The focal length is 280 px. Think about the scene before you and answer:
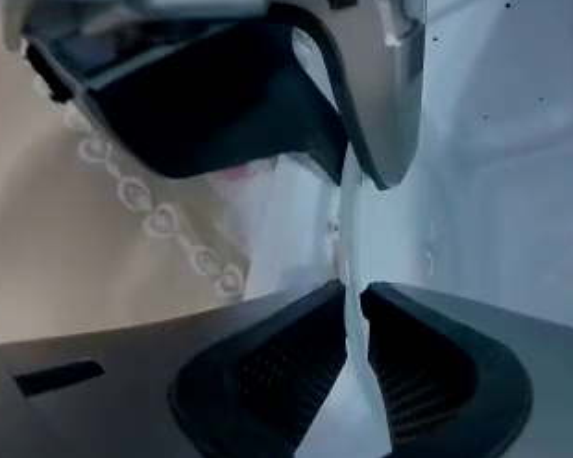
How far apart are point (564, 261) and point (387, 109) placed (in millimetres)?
276

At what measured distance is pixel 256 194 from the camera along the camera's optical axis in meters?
0.185

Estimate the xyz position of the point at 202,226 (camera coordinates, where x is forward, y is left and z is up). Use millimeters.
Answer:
(167, 48, 1)

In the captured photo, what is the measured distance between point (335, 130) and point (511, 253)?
0.269 metres

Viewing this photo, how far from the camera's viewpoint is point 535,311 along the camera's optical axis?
0.224 meters

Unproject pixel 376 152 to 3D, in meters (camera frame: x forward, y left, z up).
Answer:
(0.119, -0.040, 0.034)

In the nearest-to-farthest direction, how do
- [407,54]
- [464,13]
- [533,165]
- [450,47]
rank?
[407,54], [464,13], [450,47], [533,165]

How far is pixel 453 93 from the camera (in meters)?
0.221

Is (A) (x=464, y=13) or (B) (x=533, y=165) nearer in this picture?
(A) (x=464, y=13)

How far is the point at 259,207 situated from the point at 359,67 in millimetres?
114

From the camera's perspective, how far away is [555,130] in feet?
0.663

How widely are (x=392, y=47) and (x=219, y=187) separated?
12.7 cm

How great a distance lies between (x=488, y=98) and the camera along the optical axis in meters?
0.213

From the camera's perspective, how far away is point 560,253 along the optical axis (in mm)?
211

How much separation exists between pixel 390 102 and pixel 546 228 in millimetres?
275

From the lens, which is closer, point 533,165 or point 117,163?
point 117,163

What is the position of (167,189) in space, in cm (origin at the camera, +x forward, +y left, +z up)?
(15.5, 6.6, 1.9)

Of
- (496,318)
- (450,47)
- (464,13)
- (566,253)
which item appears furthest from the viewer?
(566,253)

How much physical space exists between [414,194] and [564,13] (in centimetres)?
19.6

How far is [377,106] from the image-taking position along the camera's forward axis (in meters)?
0.102

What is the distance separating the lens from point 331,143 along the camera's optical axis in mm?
138

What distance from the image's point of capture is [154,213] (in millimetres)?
151
